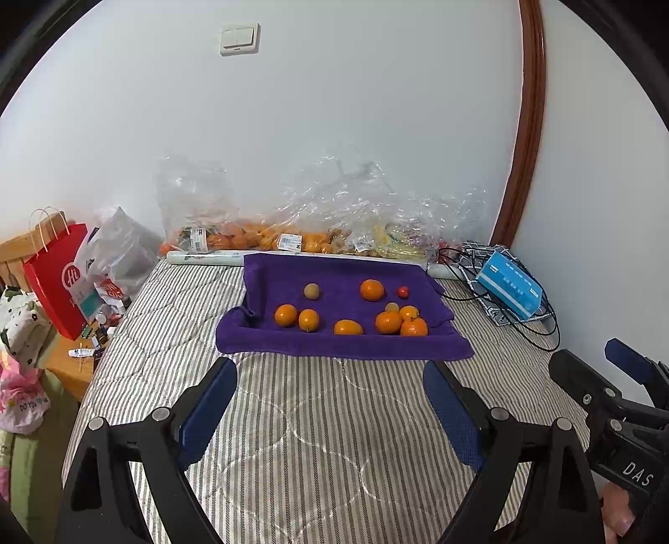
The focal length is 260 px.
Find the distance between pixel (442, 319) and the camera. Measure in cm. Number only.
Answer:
39
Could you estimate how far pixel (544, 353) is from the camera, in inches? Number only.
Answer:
15
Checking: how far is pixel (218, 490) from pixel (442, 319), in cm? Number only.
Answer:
40
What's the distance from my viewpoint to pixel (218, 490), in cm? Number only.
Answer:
19
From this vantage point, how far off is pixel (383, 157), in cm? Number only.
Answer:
56
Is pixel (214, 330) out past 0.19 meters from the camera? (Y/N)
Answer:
Y
